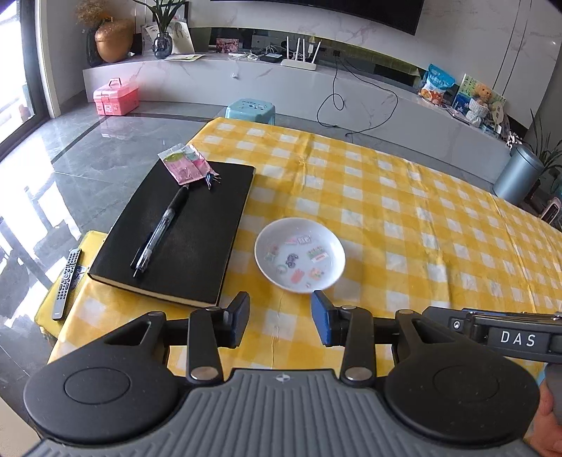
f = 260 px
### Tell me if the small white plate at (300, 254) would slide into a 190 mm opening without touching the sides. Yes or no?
yes

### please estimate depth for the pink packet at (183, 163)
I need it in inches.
I'd estimate 12.7 in.

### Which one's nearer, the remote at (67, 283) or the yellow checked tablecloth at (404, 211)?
That would be the yellow checked tablecloth.

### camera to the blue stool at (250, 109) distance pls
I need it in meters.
Roughly 1.103 m.

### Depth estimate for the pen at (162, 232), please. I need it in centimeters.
Roughly 24.8 cm from the viewpoint.

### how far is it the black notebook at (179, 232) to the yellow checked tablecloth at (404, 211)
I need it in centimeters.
About 31.1 cm apart.

